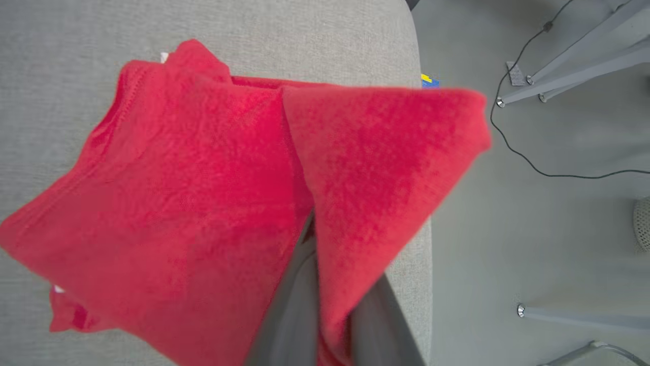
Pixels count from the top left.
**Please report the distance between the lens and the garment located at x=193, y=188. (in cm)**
15.7 cm

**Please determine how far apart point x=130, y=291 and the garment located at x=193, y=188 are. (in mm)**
69 mm

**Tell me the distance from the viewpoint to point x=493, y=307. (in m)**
0.867 m

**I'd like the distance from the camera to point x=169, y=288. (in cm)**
14.5 cm

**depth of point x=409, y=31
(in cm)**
29.7 cm

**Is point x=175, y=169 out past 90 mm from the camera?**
yep

